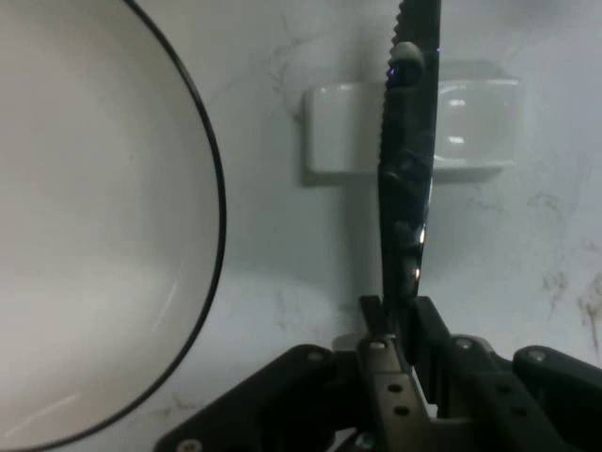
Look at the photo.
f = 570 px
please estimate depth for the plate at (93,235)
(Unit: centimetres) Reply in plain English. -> The plate at (93,235) lies at roughly 21.3 cm from the camera.
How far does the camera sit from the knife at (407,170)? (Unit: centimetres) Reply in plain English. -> The knife at (407,170) lies at roughly 17.3 cm from the camera.
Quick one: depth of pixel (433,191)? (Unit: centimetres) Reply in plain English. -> Relative to the camera, pixel (433,191) sits at a depth of 21.2 cm.
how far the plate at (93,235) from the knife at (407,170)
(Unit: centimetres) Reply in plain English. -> As the crow flies, the plate at (93,235) to the knife at (407,170) is 11.8 cm.
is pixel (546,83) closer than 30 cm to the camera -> Yep
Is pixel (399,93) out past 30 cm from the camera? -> Nope
